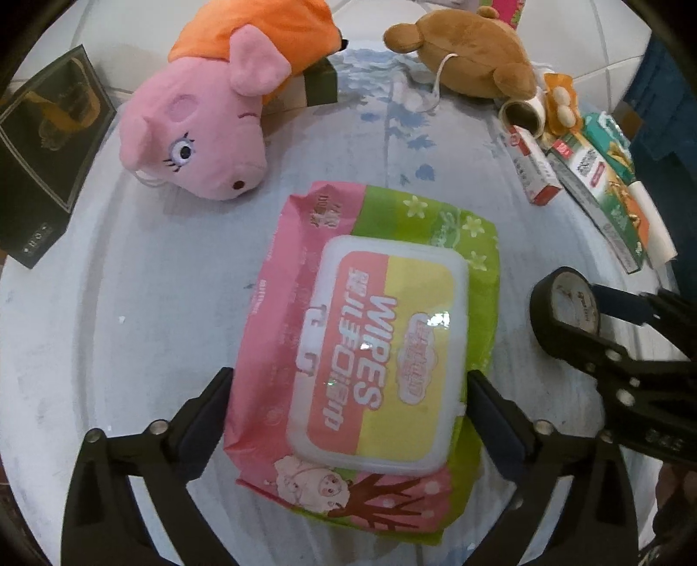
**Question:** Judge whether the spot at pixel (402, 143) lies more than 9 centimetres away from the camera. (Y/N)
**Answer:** Y

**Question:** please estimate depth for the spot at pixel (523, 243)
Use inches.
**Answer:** 5.8 inches

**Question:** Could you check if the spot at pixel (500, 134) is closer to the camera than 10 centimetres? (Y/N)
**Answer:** N

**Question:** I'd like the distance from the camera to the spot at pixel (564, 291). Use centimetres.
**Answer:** 13.3 centimetres

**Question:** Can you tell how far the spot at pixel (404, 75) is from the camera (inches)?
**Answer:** 8.7 inches

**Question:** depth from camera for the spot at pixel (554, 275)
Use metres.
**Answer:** 0.121 metres

